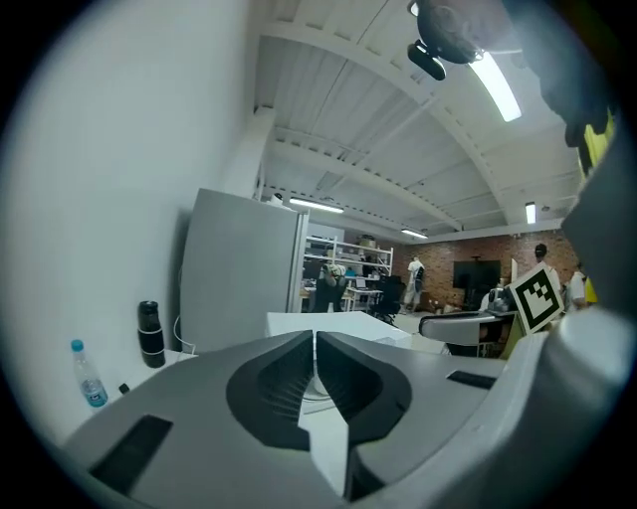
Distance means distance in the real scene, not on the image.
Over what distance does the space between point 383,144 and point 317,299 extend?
2.32 meters

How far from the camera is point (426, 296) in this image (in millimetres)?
4326

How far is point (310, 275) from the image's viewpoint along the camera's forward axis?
3053 millimetres

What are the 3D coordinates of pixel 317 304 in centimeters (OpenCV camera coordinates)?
(-1.1, 76.4, 228.0)

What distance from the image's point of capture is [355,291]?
3485 millimetres

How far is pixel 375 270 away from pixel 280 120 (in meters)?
4.43

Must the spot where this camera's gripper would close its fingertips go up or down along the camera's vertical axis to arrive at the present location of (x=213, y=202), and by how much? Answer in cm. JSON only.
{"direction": "up", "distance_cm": 28.7}

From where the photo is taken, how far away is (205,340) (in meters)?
0.53

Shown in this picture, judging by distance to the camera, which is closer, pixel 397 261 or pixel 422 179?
pixel 422 179

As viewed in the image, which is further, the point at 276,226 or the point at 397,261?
the point at 397,261

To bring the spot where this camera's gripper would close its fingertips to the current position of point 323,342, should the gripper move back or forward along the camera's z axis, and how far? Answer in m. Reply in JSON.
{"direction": "back", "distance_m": 0.019}

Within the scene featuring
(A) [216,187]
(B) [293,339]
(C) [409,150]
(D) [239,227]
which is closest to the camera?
(B) [293,339]

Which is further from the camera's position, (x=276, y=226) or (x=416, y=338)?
(x=416, y=338)

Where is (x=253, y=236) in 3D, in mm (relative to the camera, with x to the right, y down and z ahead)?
(-292, -90, 649)

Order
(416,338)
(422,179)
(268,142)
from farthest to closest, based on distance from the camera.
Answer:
(416,338) → (422,179) → (268,142)

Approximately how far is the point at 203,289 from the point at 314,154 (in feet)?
7.71

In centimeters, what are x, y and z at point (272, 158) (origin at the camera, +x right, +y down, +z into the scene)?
(-79.7, -171.5, 231.6)

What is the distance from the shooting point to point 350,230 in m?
4.60

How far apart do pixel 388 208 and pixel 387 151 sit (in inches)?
82.30

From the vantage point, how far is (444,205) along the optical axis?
2.85 meters

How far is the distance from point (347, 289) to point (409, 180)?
109.92 inches

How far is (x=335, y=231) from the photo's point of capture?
474.1cm

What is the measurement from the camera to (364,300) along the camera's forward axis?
4.39 metres

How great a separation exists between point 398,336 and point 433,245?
541.0 cm

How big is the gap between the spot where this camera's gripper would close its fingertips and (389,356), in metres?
0.05

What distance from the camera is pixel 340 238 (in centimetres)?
475.3

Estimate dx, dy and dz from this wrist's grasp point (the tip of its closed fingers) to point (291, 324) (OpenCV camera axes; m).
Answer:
(-0.096, 0.175, 0.360)
